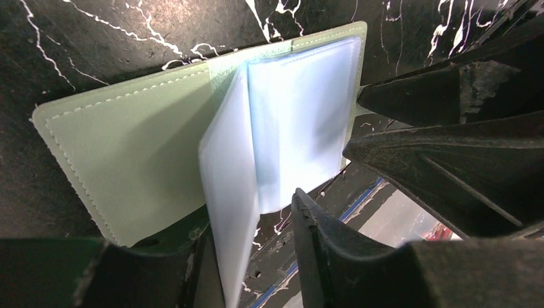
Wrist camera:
Is the sage-green card holder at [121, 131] left or right of the gripper, and by how much in centimeters?

left 5.2 centimeters

i need the depth for the sage-green card holder
Report lengths in centimeters.

10.3 centimeters

